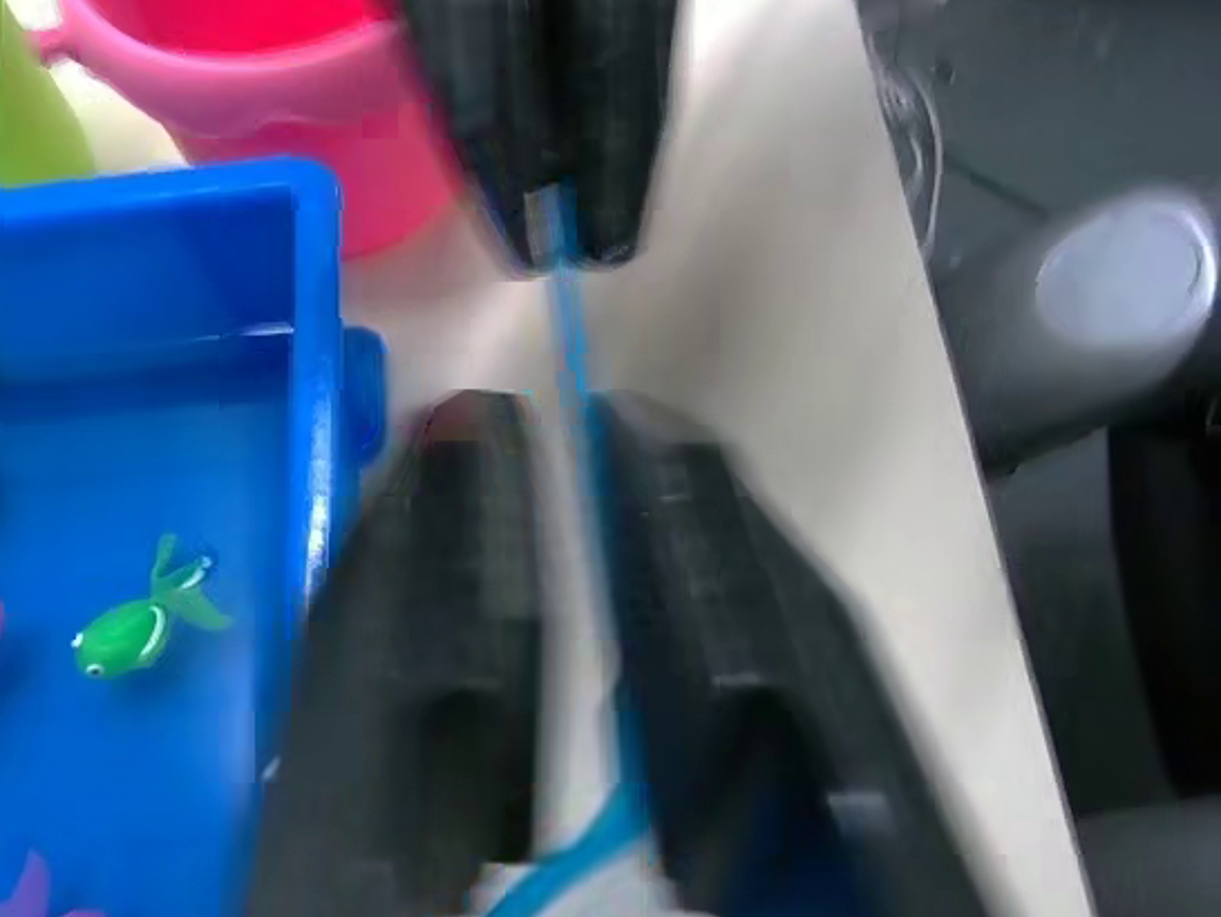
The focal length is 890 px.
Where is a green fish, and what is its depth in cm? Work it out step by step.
Position in the image: (126, 640)
Edges: (113, 677), (211, 563)
Size in pixels = sqrt((211 - 113)^2 + (677 - 563)^2) = 150 px
Actual size: about 3.5 cm
Distance = focal length * actual size / size in pixels = 890 * 3.5 / 150 = 20.8 cm
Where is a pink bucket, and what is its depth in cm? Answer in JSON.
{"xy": [249, 81], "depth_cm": 20.5}
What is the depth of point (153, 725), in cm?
21.2
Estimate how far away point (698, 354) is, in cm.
27.3
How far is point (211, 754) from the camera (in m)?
0.209
